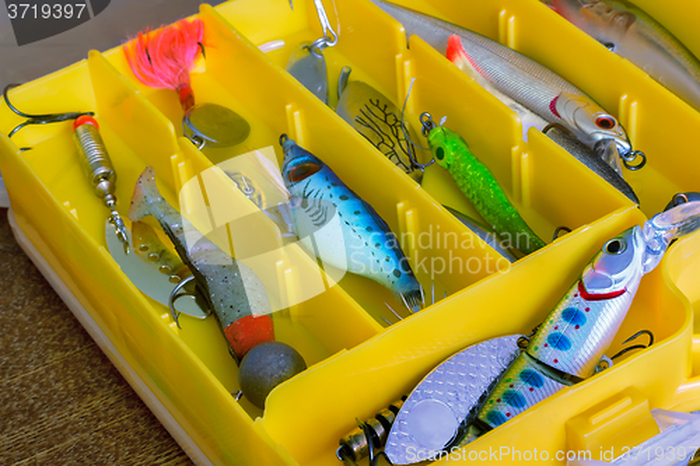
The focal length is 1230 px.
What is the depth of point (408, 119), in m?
0.446
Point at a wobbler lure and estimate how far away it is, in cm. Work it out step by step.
Location: (479, 186)
Opposite edges: (422, 115), (534, 251)
Apparent size = √((534 - 422)² + (251 - 115)²) = 176 px
Actual size ≈ 5.8 cm
Distance from the camera = focal length × actual size / apparent size = 1230 × 5.8 / 176 = 40.5 cm
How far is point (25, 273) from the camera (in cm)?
44.6
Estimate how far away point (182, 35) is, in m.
0.461
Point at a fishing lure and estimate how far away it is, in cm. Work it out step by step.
Location: (224, 295)
Opposite edges: (143, 172), (283, 379)
Apparent size = √((283 - 143)² + (379 - 172)²) = 250 px
Actual size ≈ 7.9 cm
Distance from the camera = focal length × actual size / apparent size = 1230 × 7.9 / 250 = 38.9 cm
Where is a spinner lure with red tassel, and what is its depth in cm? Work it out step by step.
Location: (175, 76)
Opposite edges: (147, 31), (228, 146)
Apparent size = √((228 - 147)² + (146 - 31)²) = 141 px
Actual size ≈ 5.2 cm
Distance from the camera = focal length × actual size / apparent size = 1230 × 5.2 / 141 = 45.4 cm
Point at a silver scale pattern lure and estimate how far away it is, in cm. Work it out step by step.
Location: (354, 226)
Opposite edges: (280, 137), (419, 308)
Apparent size = √((419 - 280)² + (308 - 137)²) = 220 px
Actual size ≈ 7.0 cm
Distance from the camera = focal length × actual size / apparent size = 1230 × 7.0 / 220 = 39.1 cm
